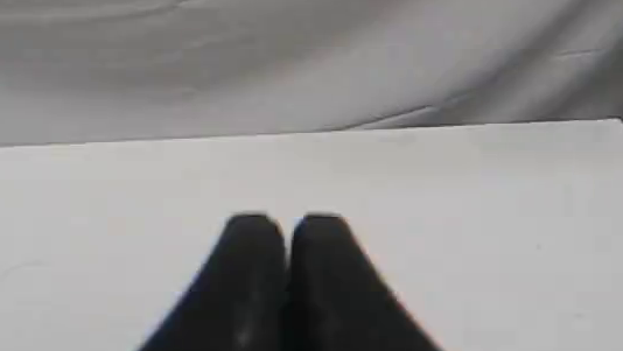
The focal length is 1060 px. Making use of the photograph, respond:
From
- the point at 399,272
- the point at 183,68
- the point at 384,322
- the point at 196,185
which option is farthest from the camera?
the point at 183,68

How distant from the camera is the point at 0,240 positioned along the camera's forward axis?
59.2cm

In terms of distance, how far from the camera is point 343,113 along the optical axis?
1.296m

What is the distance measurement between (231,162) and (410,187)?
0.115 m

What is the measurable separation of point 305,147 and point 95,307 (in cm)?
19.8

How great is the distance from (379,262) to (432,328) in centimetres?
6.0

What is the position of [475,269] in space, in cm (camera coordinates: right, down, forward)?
(8.2, 4.7, 55.0)

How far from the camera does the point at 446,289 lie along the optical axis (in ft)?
1.751

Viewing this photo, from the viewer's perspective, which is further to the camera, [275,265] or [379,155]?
[379,155]

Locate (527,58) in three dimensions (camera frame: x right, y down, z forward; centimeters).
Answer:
(26.1, -14.0, 128.0)

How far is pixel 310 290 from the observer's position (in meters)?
0.098

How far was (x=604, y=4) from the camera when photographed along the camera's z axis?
125.6cm

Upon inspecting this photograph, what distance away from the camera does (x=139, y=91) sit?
1.257 meters

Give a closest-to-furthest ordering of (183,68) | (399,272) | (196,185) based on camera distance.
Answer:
(399,272)
(196,185)
(183,68)

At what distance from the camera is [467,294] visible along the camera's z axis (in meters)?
0.531

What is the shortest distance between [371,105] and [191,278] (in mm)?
762

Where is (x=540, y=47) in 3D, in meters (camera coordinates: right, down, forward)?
(0.275, -0.154, 1.274)

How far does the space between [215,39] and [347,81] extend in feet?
0.556

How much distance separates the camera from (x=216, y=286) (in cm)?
9.8

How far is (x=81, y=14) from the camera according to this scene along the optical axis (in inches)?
46.47

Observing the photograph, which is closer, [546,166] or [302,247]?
[302,247]

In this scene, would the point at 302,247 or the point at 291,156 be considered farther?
the point at 291,156

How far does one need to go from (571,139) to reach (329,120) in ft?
2.104
